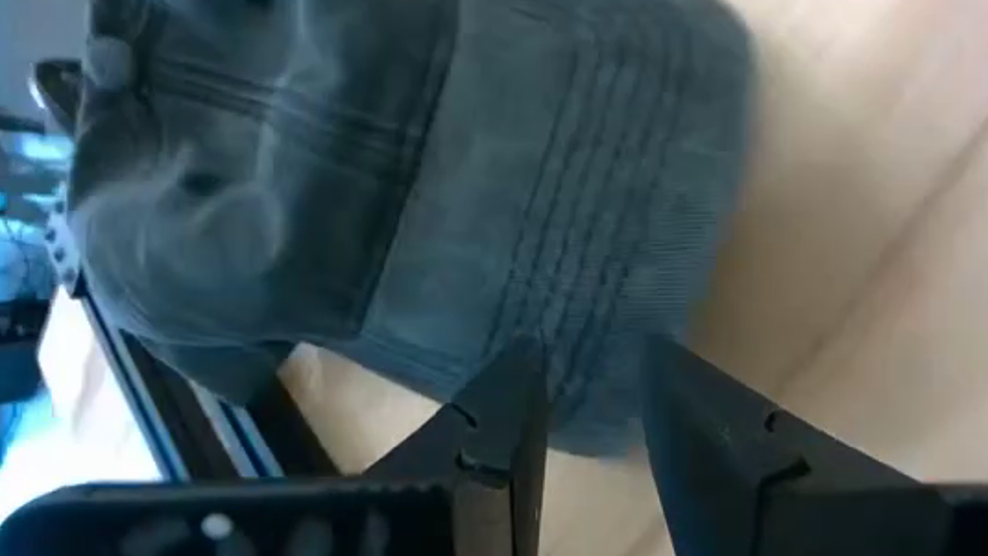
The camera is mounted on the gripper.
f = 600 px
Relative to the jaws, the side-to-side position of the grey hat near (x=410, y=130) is 1.6 inches to the left.
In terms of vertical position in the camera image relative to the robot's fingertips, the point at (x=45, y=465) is further down.
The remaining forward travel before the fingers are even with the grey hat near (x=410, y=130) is 1.5 inches.
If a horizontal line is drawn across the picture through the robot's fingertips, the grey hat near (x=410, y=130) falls above it.
